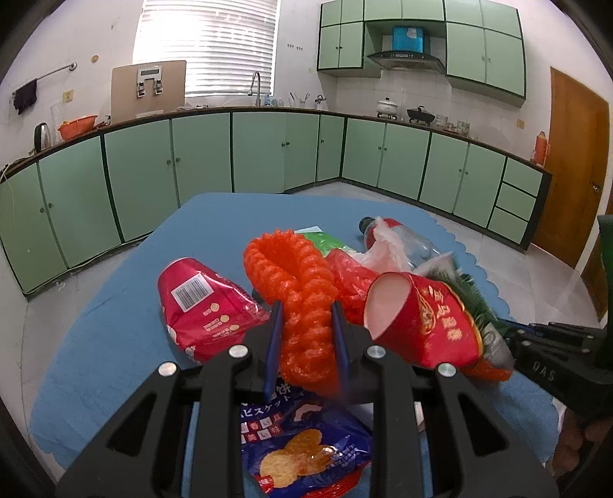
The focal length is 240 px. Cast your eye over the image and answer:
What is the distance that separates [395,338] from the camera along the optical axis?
0.426 ft

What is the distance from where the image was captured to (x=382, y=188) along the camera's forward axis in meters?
2.291

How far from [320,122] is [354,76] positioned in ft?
3.840

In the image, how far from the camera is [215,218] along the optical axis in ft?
1.378

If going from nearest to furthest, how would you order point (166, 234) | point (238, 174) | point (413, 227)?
point (166, 234)
point (413, 227)
point (238, 174)

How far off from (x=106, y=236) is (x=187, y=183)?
25.07 inches

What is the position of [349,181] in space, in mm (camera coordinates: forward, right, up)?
(2526, 460, 792)

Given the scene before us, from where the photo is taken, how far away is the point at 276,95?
6.731 feet

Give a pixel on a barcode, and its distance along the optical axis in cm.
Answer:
(192, 292), 20.0 cm

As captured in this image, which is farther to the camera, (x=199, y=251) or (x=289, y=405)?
(x=199, y=251)

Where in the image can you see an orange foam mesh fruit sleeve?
[297, 291]

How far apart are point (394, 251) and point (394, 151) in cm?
219.8

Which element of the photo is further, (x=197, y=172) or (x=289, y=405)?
(x=197, y=172)

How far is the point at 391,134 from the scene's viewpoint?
196.9cm

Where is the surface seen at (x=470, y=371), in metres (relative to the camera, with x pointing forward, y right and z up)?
(0.134, 0.126, -0.093)

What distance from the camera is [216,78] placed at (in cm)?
153.9

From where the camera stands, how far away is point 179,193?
1.328 metres

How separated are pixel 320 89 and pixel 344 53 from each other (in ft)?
1.942

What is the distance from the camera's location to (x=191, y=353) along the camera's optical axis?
16.1 cm
